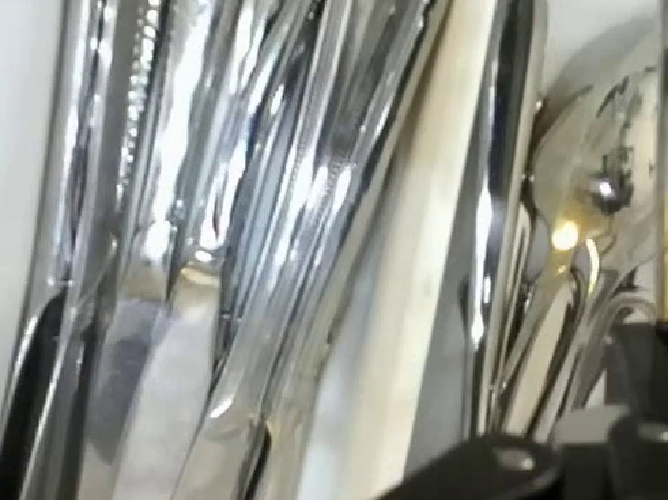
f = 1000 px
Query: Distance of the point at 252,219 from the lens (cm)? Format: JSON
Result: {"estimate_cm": 24.6}
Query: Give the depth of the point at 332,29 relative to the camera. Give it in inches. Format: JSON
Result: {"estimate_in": 9.4}
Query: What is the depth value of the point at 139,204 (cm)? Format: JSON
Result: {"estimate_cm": 24.5}
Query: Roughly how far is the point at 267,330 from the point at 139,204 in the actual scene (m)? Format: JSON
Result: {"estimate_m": 0.042}
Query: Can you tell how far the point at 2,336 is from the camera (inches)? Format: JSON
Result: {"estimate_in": 9.2}
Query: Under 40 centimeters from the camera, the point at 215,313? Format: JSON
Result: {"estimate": true}
